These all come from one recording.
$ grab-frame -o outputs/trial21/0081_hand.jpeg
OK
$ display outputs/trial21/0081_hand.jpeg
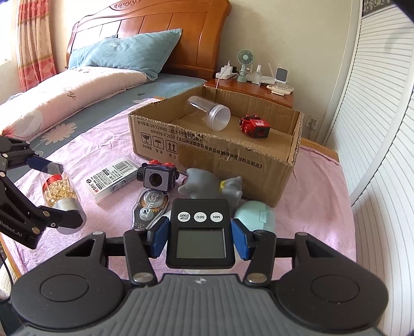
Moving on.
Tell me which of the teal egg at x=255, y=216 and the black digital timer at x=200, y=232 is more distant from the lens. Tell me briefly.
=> Looks like the teal egg.
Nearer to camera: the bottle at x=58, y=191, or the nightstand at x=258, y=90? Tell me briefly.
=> The bottle sits closer.
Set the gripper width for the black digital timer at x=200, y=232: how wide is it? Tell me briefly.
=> 3.8 centimeters wide.
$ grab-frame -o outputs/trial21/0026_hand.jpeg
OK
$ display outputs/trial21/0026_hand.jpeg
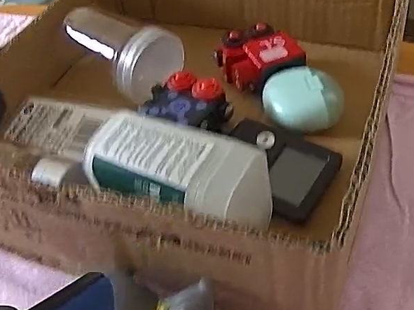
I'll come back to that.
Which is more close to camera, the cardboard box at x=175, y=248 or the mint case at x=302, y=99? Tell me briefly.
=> It looks like the cardboard box is nearer.
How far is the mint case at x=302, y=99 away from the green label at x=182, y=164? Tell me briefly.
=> Somewhere around 11.6 centimeters.
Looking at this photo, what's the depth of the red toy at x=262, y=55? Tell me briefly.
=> Around 35.1 centimeters.
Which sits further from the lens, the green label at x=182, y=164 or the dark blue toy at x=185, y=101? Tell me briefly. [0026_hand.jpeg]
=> Farther: the dark blue toy
